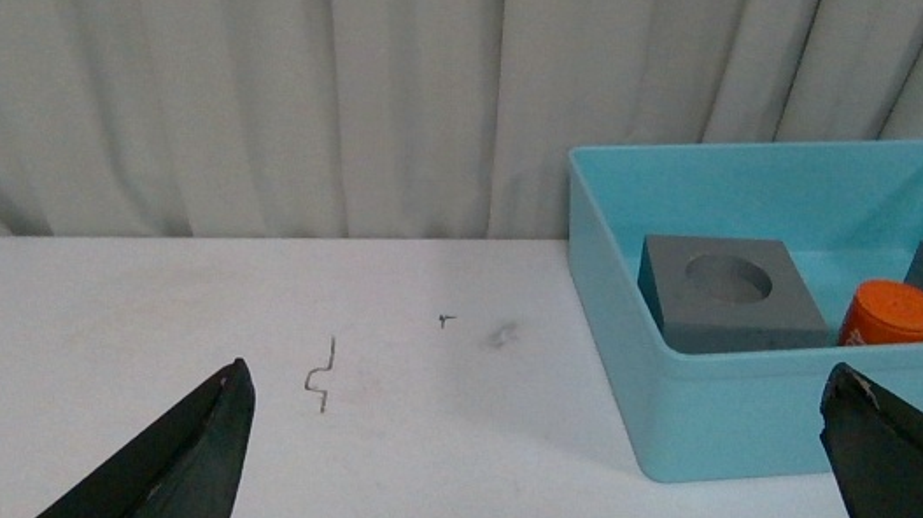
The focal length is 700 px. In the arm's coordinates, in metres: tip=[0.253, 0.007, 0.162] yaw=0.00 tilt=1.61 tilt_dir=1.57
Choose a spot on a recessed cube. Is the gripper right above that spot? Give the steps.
Recessed cube: pixel (718, 293)
Spot straight below the gripper: below the picture
Gap right in the picture ≈ 0.154 m
Gap up in the picture ≈ 0.272 m
Picture right, in the arm's axes = (cos(yaw), sin(yaw)) = (cos(0.00), sin(0.00)) = (1.000, 0.000)
Picture up, in the arm's axes = (-sin(yaw), cos(yaw)) = (0.000, 1.000)
Move = gap right × picture right + gap up × picture up = 0.154 × (1.000, 0.000) + 0.272 × (0.000, 1.000) = (0.154, 0.272) m
Target = tip + move = (0.253, 0.007) + (0.154, 0.272) = (0.407, 0.279) m
Distance to move = √(0.154² + 0.272²) = 0.313 m
Lined up (within 0.02 m)? 0.313 ≥ 0.02, so no
